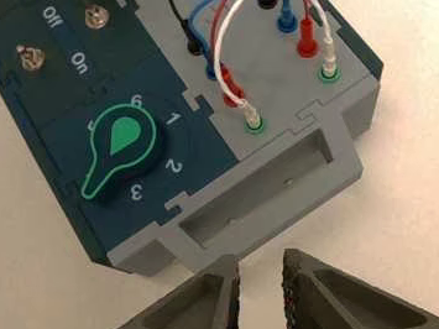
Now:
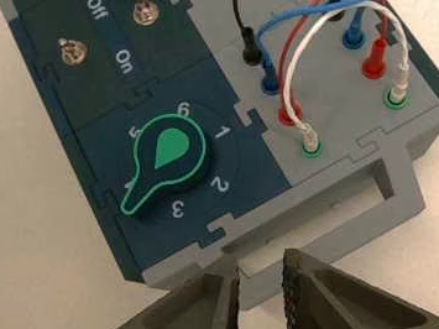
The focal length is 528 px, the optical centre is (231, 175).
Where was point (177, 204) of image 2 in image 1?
[135, 188]
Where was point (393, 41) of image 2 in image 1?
[318, 18]
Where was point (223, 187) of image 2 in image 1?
[176, 168]
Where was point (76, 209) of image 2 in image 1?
[49, 210]
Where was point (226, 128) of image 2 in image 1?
[176, 114]
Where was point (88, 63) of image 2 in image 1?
[46, 67]
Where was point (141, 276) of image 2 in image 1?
[106, 257]
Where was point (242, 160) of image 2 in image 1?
[193, 142]
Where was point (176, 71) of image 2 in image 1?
[127, 67]
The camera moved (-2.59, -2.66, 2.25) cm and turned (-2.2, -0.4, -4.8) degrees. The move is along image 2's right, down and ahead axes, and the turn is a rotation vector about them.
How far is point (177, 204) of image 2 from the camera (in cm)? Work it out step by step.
In image 1: (135, 188)
Lens distortion: small
Corrected for the turn = (135, 188) rotated by (2.2, 0.4, 4.8) degrees = (139, 160)
Disparity in y = 160 - 204 = -44 px
Pixels from centre = 160 - 175 = -15 px
Depth = (focal length * move down - pixels from centre * move ahead) / disparity = (528 * (-2.66) - (-15) * 2.25) / (-44) = (-1404.48 - (-33.75)) / (-44) = -1370.73 / (-44) = 31.2 cm
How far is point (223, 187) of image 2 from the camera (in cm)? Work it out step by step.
In image 1: (176, 168)
Lens distortion: small
Corrected for the turn = (176, 168) rotated by (2.2, 0.4, 4.8) degrees = (181, 143)
Disparity in y = 143 - 187 = -44 px
Pixels from centre = 143 - 175 = -32 px
Depth = (focal length * move down - pixels from centre * move ahead) / disparity = (528 * (-2.66) - (-32) * 2.25) / (-44) = (-1404.48 - (-72)) / (-44) = -1332.48 / (-44) = 30.3 cm
